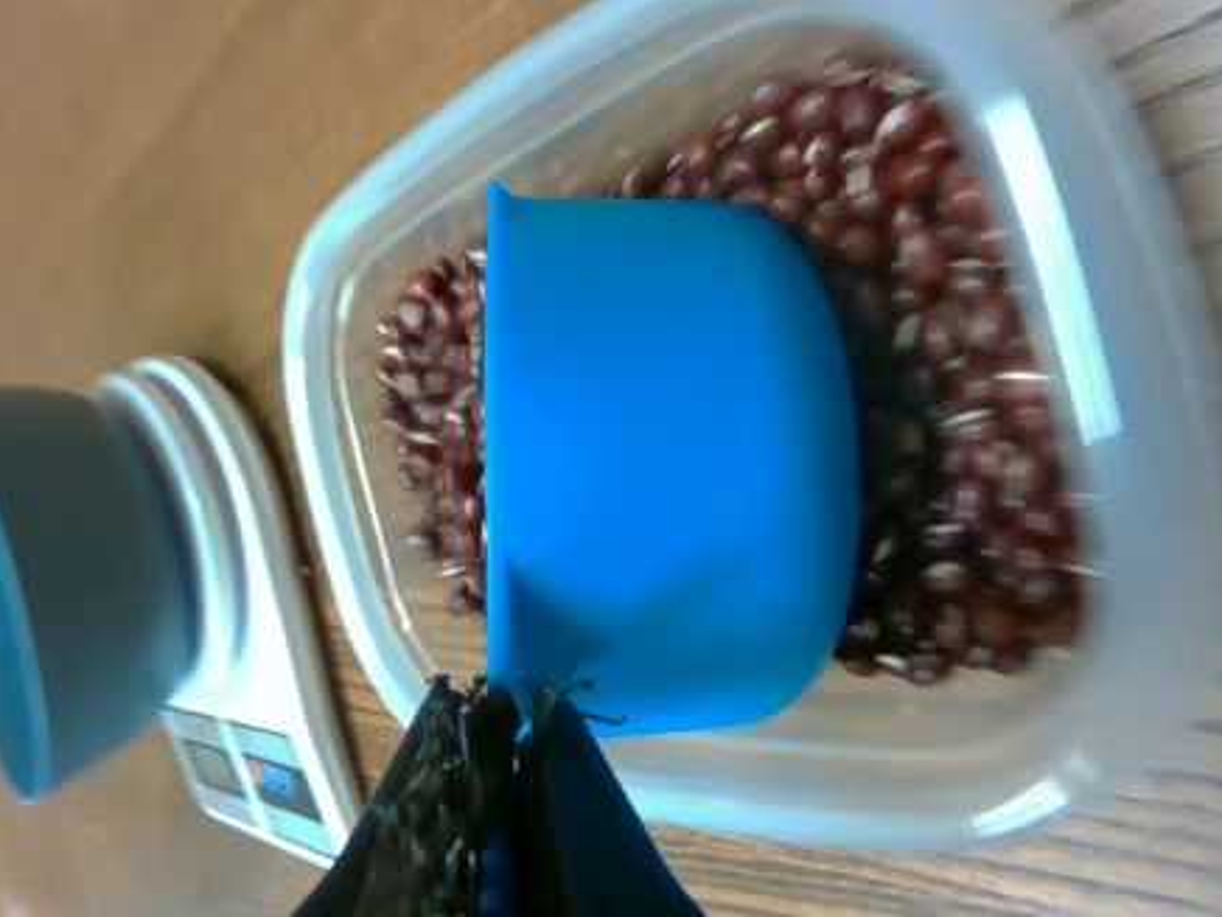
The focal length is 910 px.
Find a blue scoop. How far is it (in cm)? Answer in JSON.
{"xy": [665, 379], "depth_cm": 11.6}
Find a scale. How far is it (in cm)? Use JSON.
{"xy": [248, 710], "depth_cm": 37.5}
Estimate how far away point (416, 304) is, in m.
0.196
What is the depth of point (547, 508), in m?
0.110
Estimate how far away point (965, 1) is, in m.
0.089
